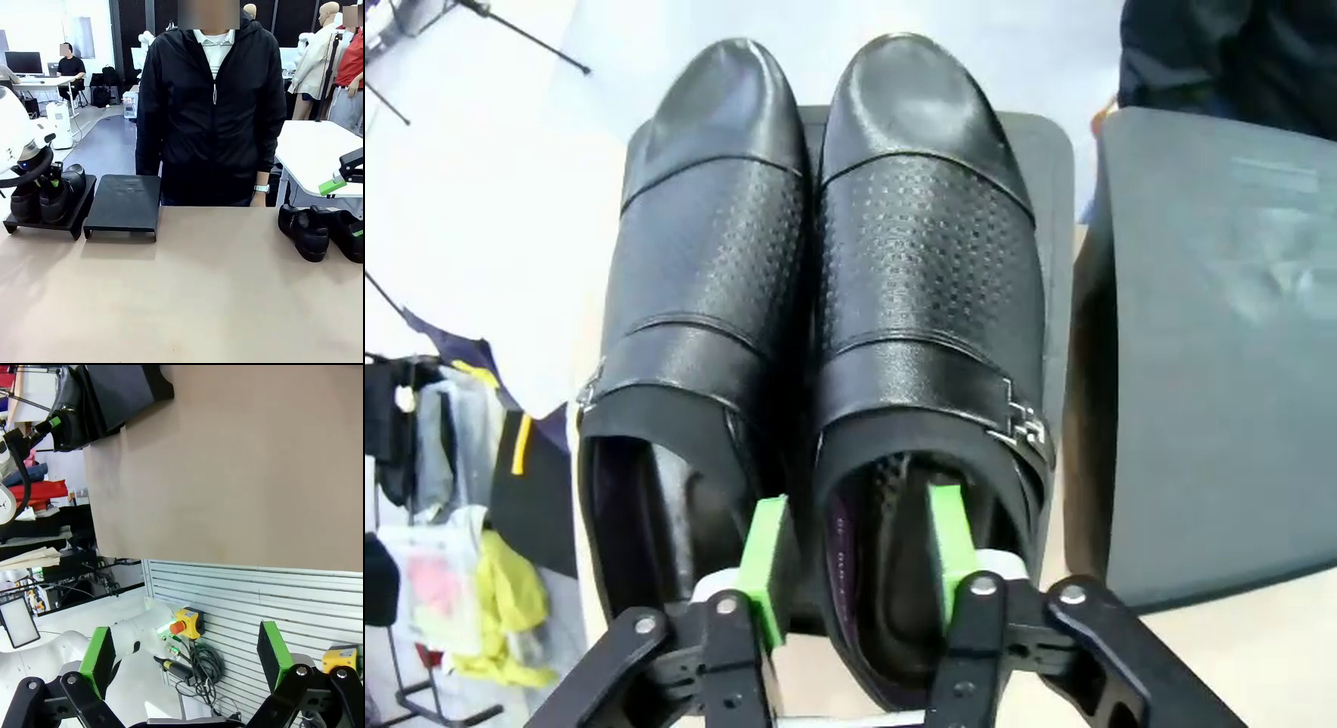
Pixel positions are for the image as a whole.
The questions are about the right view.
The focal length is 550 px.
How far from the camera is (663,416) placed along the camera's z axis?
154 millimetres

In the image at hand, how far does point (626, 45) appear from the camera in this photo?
57.15 inches

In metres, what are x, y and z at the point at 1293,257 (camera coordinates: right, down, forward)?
(0.229, -0.060, 0.215)

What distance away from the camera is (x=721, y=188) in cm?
19.5

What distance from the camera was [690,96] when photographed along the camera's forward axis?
0.21 metres

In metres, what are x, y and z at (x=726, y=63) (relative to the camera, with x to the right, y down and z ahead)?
(-0.055, -0.136, 0.213)

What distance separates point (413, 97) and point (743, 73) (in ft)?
8.39

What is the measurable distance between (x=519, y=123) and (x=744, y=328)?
1857 millimetres

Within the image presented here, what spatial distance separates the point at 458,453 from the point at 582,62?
127.9cm

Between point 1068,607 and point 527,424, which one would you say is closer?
point 1068,607

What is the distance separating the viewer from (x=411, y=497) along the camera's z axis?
1201mm

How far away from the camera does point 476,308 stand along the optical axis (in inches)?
53.21

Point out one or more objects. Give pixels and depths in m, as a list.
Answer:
- flat black stand [1052,182]: 0.226 m
- shoe [926,303]: 0.165 m

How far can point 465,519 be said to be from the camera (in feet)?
3.78

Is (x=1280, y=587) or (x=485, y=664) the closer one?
(x=1280, y=587)

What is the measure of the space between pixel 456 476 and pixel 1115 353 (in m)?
1.57

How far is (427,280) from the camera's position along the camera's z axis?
1.41 m

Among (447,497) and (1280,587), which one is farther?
(447,497)
